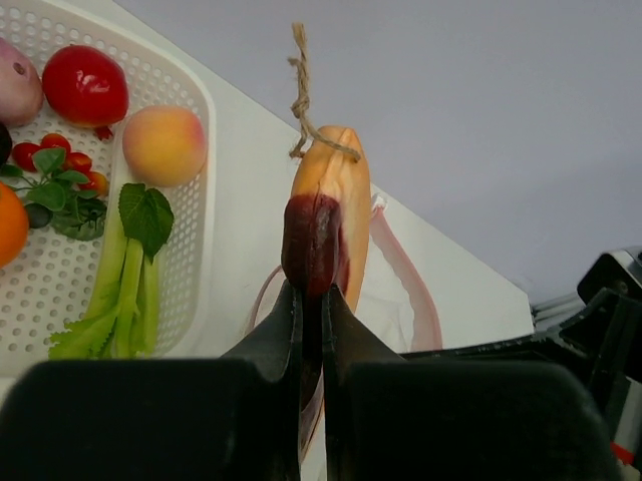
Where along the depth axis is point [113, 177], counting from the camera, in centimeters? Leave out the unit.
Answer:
37.4
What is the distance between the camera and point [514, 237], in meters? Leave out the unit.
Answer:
0.751
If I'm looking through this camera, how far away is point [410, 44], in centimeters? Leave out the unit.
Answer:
50.8
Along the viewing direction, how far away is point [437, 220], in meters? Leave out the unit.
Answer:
0.751
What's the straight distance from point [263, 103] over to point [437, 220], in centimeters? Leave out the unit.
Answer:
38.6
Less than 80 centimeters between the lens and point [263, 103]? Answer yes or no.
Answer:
Yes
